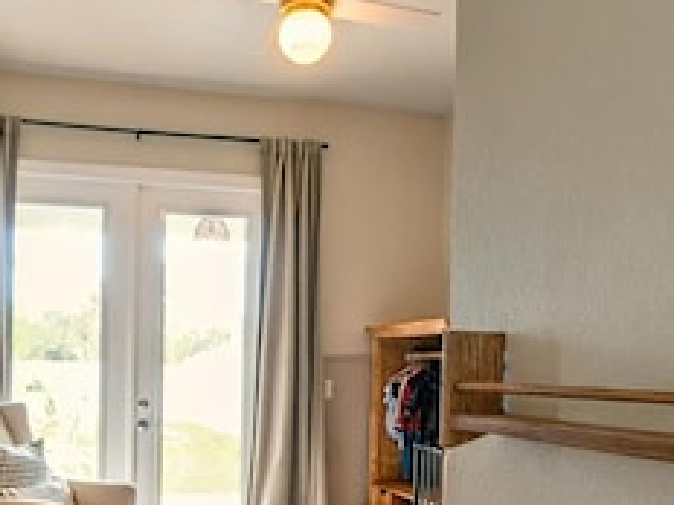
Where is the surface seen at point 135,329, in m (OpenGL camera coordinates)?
(-1.20, -0.45, -4.47)

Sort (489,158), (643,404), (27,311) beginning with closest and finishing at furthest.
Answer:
(643,404), (489,158), (27,311)

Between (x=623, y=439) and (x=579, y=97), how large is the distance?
1.44 ft

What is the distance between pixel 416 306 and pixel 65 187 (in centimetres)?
229

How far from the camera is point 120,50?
4.13 m

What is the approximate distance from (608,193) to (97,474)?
3979 mm

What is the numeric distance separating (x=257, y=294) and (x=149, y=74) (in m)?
1.39

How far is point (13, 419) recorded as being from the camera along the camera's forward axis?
3760mm

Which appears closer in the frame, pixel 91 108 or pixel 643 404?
pixel 643 404

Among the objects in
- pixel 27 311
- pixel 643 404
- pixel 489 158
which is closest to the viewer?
pixel 643 404

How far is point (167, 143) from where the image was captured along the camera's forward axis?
4651 mm

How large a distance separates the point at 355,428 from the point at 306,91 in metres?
2.06

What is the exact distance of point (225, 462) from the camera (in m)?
4.60

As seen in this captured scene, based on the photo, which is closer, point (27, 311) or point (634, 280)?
point (634, 280)

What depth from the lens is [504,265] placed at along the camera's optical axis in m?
1.14

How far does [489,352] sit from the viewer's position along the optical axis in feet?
3.60

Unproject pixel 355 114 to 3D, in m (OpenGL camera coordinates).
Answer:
(0.07, 0.82, -5.12)

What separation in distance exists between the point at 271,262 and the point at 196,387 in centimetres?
87

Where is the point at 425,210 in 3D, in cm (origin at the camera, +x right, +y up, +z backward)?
(52, 24, -524)

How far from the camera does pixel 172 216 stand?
4.66m

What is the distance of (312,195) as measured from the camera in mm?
4839

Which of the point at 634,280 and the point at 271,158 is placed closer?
the point at 634,280

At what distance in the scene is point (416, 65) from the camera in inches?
176
